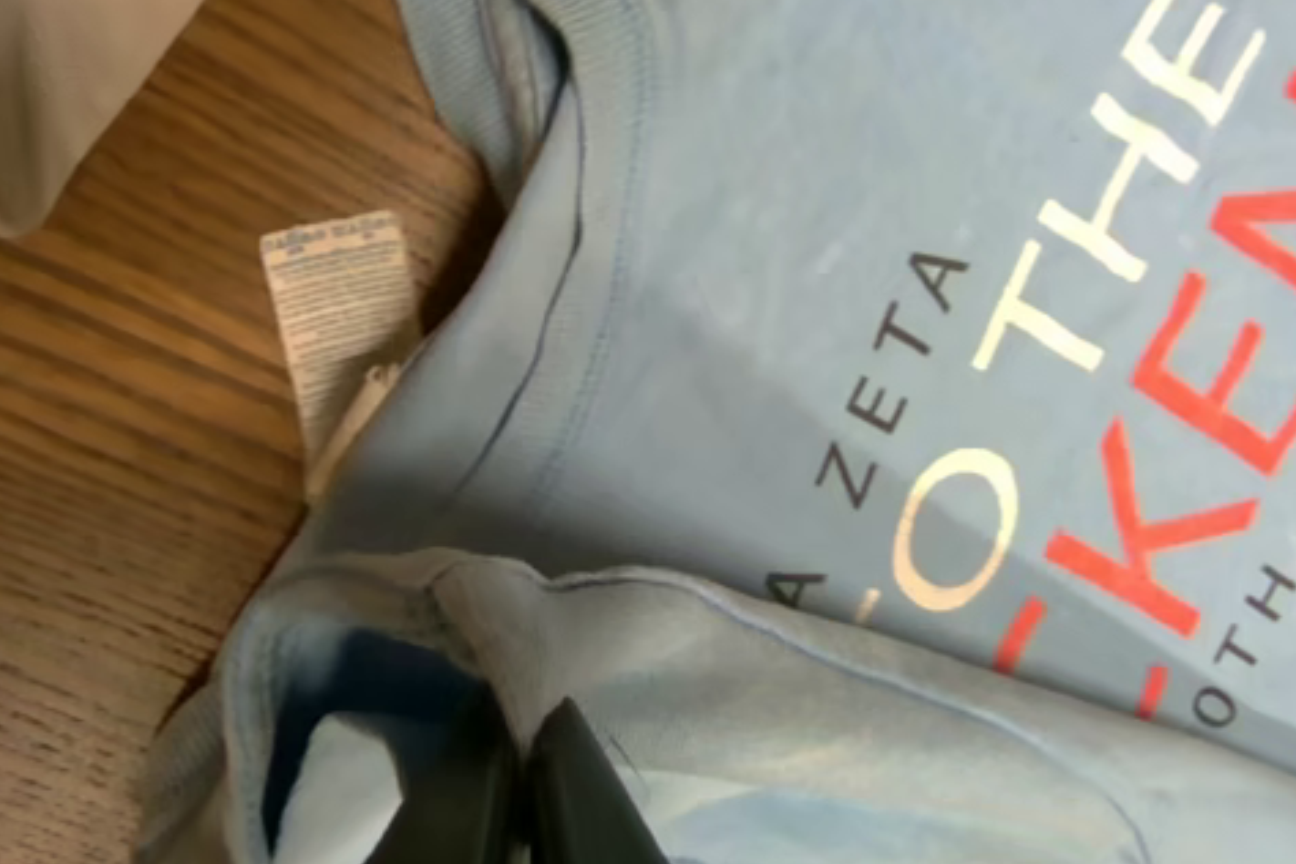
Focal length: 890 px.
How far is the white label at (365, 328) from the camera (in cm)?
16.6
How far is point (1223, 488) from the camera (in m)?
0.23
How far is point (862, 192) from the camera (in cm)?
18.8
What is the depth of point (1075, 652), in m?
0.22
